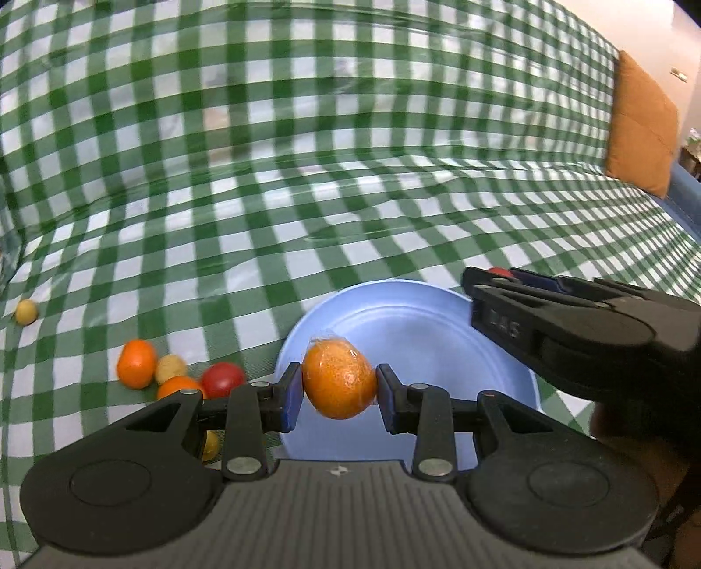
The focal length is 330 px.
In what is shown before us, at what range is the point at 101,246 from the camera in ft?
0.971

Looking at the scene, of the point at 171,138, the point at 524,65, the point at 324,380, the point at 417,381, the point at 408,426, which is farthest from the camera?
the point at 524,65

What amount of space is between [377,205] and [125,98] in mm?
349

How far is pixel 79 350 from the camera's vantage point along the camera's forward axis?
0.696 ft

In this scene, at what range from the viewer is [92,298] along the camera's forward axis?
24.9 centimetres

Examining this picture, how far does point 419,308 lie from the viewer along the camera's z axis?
0.897 feet

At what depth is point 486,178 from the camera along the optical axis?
447mm

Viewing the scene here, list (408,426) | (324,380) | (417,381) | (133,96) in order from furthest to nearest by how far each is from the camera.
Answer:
(133,96), (417,381), (324,380), (408,426)

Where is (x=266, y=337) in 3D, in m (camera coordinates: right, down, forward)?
(-0.061, 0.037, 0.253)

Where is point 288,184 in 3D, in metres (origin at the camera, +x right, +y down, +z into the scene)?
(-0.067, -0.132, 0.385)

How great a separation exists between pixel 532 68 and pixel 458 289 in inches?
21.38

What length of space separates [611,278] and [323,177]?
43.7 cm

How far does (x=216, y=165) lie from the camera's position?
0.391 metres

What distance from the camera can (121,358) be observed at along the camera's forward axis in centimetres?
19.4

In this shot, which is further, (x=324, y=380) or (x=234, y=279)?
(x=234, y=279)

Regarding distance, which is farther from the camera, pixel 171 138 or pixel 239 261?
pixel 171 138

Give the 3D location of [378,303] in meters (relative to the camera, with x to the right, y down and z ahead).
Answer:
(0.030, 0.011, 0.269)

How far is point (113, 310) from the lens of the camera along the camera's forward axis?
0.245 m

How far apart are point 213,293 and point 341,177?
0.231 metres

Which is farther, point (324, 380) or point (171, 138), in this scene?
point (171, 138)

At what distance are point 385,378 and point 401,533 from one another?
0.262ft

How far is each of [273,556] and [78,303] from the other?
1.065 ft

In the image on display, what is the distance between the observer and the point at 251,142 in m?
0.392
